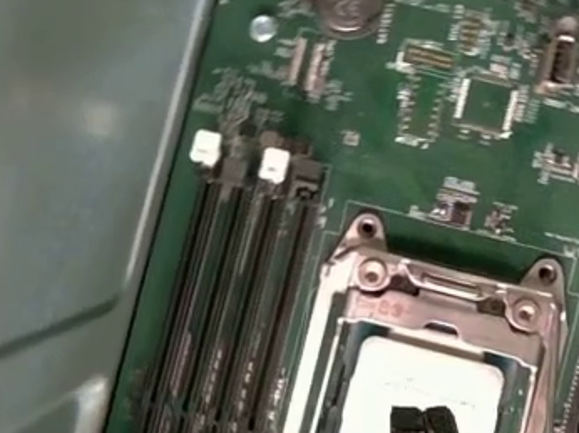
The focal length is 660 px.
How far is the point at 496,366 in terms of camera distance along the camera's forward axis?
0.192m

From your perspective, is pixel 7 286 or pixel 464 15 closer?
pixel 7 286

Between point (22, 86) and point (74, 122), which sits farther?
point (74, 122)

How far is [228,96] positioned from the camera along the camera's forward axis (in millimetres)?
207

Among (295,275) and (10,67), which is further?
(295,275)

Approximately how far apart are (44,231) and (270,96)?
0.082 meters

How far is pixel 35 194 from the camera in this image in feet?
0.472

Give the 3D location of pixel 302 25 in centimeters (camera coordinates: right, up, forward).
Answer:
(0.4, 5.9, 20.3)

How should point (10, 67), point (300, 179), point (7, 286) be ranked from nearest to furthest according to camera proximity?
1. point (10, 67)
2. point (7, 286)
3. point (300, 179)

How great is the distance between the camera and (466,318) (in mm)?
191

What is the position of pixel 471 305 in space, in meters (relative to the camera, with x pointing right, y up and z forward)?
(0.053, -0.026, 0.192)

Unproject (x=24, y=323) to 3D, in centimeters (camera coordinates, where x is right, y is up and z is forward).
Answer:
(-5.7, -2.3, 15.5)

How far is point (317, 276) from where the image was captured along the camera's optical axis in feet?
0.670

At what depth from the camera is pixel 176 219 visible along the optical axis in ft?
0.691

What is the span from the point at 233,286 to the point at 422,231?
0.195ft

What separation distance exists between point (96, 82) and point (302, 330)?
0.095 m

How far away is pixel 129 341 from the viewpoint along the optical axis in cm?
21.4

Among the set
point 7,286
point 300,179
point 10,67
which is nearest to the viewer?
point 10,67

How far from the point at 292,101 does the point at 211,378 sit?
0.288 feet

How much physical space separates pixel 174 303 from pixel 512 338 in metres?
0.101

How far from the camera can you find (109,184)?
0.178 metres

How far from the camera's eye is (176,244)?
211 mm

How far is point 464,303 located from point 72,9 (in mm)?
129
